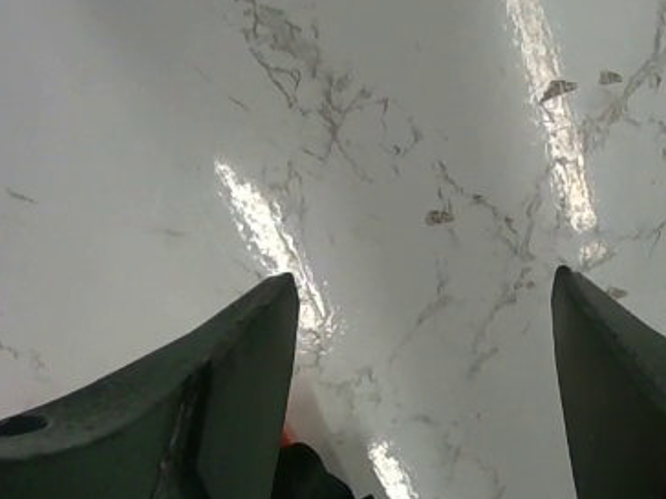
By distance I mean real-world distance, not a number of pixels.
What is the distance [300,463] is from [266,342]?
14.7 cm

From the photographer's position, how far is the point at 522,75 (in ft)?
0.789

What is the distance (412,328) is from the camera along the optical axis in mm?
277

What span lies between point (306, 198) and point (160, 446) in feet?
0.574

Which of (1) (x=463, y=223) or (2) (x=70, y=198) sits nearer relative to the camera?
(2) (x=70, y=198)

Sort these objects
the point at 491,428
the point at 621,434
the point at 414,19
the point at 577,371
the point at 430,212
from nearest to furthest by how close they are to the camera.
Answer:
1. the point at 621,434
2. the point at 577,371
3. the point at 414,19
4. the point at 430,212
5. the point at 491,428

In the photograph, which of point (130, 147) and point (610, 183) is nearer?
point (130, 147)

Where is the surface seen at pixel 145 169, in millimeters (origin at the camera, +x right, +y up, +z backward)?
(-59, 26, -239)

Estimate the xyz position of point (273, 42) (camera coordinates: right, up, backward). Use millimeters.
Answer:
(-18, 65, -227)

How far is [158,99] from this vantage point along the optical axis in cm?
23.0

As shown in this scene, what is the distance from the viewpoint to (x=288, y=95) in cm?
23.4

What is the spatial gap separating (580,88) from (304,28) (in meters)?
0.100

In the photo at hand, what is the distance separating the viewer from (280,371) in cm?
13.5

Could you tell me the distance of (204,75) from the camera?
0.751 ft

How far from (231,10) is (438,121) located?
7.7cm

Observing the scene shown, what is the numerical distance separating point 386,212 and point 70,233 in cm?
10.5

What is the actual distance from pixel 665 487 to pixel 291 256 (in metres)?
0.190

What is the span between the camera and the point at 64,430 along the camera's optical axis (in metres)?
0.077

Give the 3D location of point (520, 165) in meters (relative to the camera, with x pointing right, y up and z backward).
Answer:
(0.068, 0.031, -0.254)

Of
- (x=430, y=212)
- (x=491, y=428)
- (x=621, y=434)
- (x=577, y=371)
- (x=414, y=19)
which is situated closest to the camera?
(x=621, y=434)

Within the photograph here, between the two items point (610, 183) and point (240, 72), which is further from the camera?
point (610, 183)

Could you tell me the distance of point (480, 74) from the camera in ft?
0.782

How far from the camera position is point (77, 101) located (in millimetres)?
228
